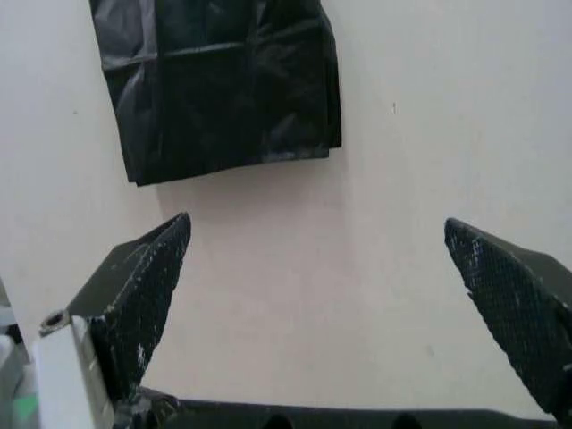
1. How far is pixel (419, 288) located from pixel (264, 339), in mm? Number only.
265
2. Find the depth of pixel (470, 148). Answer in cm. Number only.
36.9
